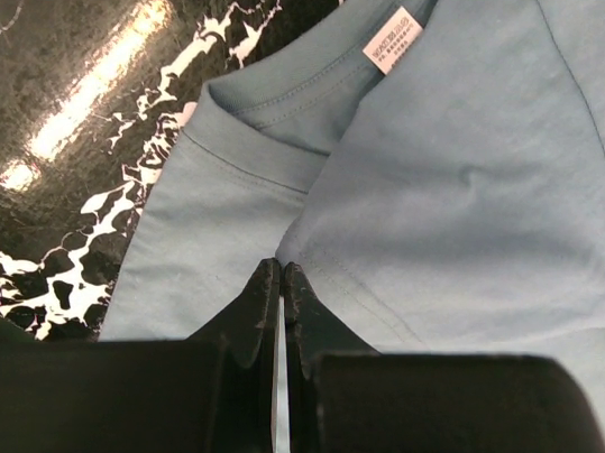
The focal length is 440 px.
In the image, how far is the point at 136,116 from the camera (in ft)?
0.649

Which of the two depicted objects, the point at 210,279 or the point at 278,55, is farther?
the point at 210,279

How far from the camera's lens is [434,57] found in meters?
0.202

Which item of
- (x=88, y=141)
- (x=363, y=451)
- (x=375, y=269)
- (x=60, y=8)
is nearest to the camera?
(x=363, y=451)

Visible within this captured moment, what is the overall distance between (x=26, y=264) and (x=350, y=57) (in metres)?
0.189

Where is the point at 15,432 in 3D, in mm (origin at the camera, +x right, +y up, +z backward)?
(-20, -15, -30)

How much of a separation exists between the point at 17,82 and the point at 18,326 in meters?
0.127

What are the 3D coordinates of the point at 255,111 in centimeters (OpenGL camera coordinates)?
(-2.2, 5.3, -20.2)

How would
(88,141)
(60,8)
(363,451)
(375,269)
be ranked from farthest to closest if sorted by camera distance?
(375,269) → (88,141) → (60,8) → (363,451)

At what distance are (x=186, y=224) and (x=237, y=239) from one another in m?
0.027

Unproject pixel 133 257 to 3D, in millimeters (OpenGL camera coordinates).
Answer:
(-87, -16, -222)

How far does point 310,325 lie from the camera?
0.307 feet

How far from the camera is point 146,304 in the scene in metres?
0.233

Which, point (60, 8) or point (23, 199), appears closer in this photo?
point (60, 8)

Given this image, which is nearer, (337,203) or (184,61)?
(184,61)

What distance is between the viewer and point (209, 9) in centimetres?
18.6

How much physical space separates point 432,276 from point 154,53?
0.568 feet

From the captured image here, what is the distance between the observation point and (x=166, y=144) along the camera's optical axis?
0.204m

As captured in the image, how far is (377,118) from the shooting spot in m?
0.208

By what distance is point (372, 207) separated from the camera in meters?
0.218

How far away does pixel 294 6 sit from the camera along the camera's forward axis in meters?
0.191

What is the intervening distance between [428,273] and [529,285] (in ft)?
0.197

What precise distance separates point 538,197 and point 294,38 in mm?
150
